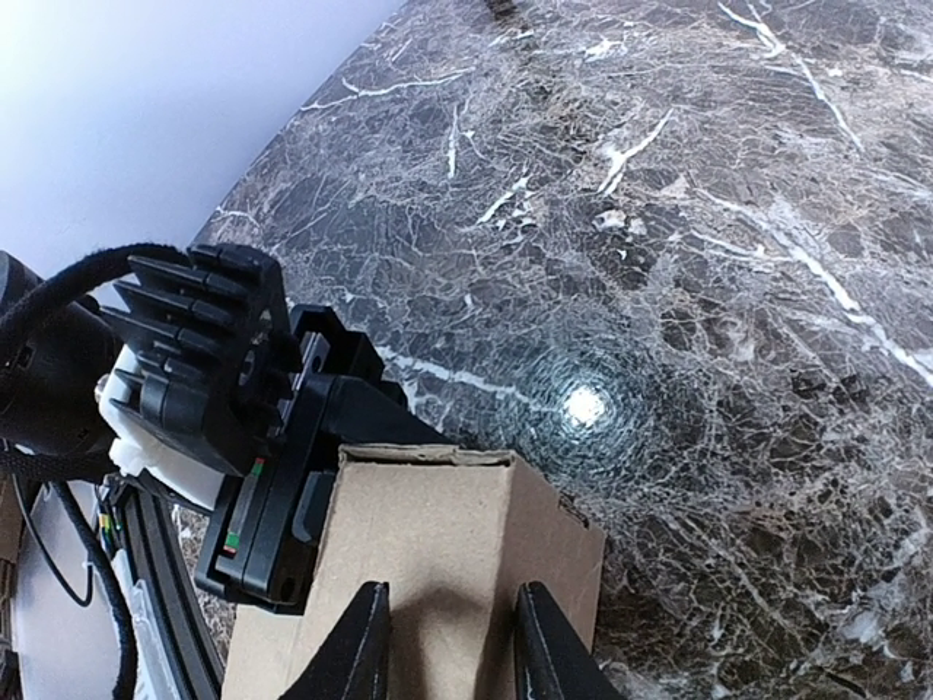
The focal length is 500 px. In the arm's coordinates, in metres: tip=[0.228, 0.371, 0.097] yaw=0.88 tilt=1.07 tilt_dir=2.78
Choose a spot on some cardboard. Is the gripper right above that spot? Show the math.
Cardboard: pixel (455, 525)
Spot straight below the gripper: (454, 605)
Gap right in the image: about 0.002 m
Gap up in the image: about 0.016 m
Image right, in the arm's axes = (cos(yaw), sin(yaw)) = (cos(0.88), sin(0.88)) = (0.637, 0.771)
Image up, in the arm's axes = (-sin(yaw), cos(yaw)) = (-0.771, 0.637)
Move = gap right * image right + gap up * image up = 0.002 * (0.637, 0.771) + 0.016 * (-0.771, 0.637) = (-0.011, 0.012) m
Target = tip + move = (0.228, 0.371) + (-0.011, 0.012) = (0.217, 0.383) m
Distance to move = sqrt((-0.011)^2 + 0.012^2) = 0.016 m
Lined up (within 0.02 m)? 0.016 < 0.02, so yes
